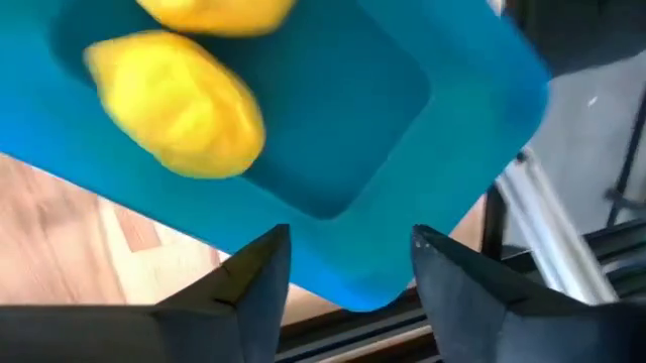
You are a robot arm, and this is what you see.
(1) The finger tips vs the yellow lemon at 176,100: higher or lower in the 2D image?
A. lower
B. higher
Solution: A.
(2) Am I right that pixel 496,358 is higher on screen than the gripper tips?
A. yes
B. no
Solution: B.
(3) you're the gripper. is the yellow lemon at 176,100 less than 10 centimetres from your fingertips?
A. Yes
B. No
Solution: A.
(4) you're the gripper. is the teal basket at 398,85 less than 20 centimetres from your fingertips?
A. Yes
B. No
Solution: A.
